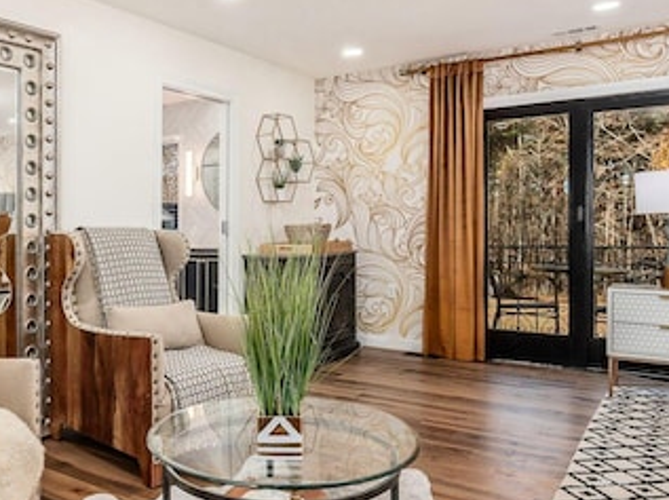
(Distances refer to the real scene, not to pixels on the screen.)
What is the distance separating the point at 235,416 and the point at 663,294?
296cm

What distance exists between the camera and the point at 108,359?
283 centimetres

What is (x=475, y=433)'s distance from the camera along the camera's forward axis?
139 inches

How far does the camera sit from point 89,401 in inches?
115

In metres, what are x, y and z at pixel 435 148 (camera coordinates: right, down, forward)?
(0.74, -0.79, 5.39)

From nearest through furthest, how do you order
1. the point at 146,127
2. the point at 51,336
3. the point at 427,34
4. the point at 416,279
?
1. the point at 51,336
2. the point at 146,127
3. the point at 427,34
4. the point at 416,279

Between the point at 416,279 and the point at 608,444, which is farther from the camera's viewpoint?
the point at 416,279

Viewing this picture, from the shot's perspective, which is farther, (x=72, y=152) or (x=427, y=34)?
(x=427, y=34)

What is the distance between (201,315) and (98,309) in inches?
21.2

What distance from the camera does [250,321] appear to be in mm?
1724

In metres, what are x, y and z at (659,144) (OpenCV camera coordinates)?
(2.14, -0.72, 4.97)

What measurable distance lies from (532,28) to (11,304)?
3733 mm

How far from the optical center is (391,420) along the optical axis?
7.06ft

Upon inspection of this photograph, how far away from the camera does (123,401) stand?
276 centimetres

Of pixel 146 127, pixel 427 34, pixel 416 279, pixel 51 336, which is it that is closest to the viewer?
pixel 51 336

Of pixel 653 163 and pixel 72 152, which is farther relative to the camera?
pixel 653 163

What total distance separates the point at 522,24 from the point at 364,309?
100 inches

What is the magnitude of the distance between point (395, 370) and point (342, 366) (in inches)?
15.1

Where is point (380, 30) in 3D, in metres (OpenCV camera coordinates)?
(0.28, -1.47, 4.54)

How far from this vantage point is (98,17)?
3.62m

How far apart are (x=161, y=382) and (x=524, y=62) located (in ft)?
12.5

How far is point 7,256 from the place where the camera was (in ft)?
10.0

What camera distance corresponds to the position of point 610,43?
4.93m
